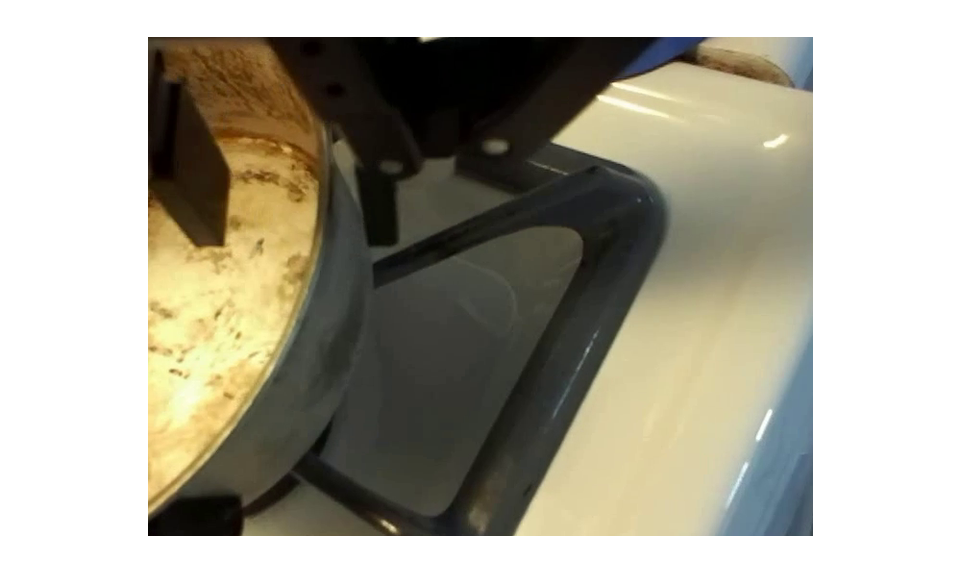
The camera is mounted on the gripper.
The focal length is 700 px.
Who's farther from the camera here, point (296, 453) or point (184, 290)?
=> point (184, 290)
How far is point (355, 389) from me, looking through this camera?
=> 24 centimetres
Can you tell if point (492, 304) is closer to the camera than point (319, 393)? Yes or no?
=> no
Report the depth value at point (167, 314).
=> 22 centimetres
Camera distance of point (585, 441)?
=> 20 centimetres
